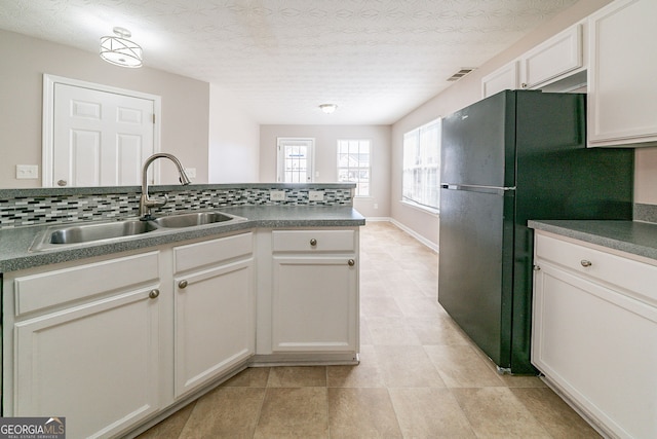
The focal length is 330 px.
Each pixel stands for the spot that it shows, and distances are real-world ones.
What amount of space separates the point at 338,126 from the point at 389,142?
4.35 ft

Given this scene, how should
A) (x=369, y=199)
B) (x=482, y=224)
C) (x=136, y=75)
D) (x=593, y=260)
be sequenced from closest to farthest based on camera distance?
1. (x=593, y=260)
2. (x=482, y=224)
3. (x=136, y=75)
4. (x=369, y=199)

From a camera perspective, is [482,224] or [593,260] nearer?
[593,260]

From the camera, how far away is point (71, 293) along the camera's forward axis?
110 cm

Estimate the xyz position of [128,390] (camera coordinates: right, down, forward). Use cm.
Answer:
(-77, 65, 128)

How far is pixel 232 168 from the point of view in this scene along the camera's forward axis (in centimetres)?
577

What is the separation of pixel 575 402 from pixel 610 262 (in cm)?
70

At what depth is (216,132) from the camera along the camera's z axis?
4977mm

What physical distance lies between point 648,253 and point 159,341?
1.84 meters

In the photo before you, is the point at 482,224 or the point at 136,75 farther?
the point at 136,75

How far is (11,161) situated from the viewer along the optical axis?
3092mm

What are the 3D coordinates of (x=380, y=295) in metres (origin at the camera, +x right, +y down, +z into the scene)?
(0.49, 0.72, 3.17)

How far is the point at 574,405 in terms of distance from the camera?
1569 mm

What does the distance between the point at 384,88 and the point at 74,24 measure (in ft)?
11.7

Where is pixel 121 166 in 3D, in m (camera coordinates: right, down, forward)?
(-2.36, -0.61, 3.80)

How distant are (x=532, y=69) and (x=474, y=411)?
236cm

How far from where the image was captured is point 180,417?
1475 mm

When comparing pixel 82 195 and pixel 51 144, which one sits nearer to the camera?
pixel 82 195

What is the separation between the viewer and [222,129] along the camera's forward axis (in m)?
5.21

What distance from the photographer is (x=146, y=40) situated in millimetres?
3203

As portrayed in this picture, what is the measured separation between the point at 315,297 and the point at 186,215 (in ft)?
3.00

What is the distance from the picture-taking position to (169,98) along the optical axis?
4211mm

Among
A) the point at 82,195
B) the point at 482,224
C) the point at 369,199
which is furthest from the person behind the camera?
the point at 369,199
